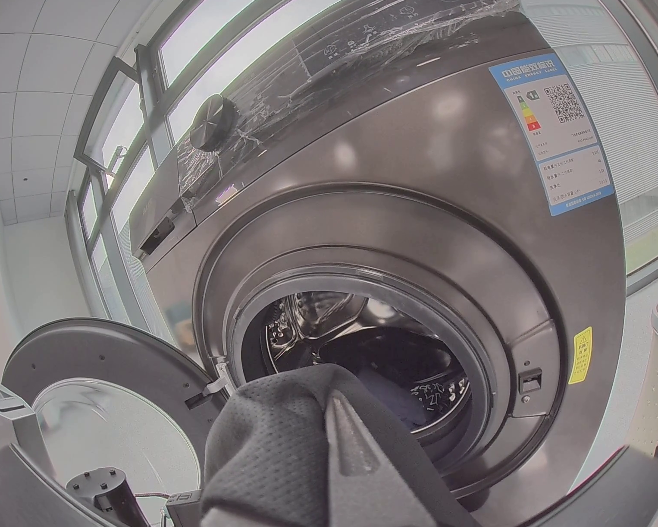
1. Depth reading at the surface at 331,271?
18.9 cm
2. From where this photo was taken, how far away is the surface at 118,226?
181.2 cm
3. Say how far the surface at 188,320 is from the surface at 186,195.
18.9 cm
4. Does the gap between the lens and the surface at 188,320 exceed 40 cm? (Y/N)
N
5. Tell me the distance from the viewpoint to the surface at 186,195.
22.1 cm
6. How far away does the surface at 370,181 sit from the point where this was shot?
15.7 cm
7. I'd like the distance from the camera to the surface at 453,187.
13.6 cm
